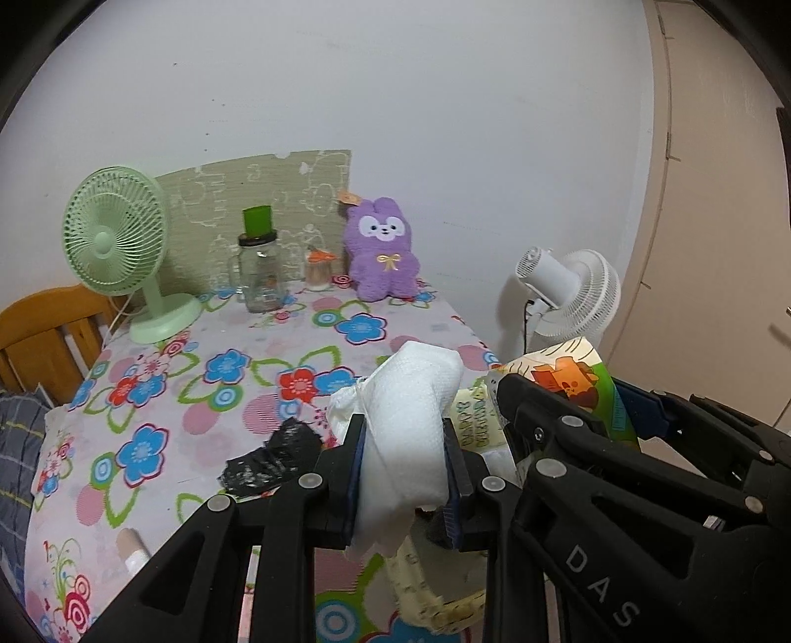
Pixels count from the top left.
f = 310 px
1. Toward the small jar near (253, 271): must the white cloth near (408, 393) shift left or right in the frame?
Left.
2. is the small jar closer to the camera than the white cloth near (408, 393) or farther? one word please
Farther.
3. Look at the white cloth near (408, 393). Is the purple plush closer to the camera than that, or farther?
Farther.
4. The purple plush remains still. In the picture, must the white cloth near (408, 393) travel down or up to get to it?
Up.
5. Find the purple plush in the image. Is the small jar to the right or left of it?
Left.
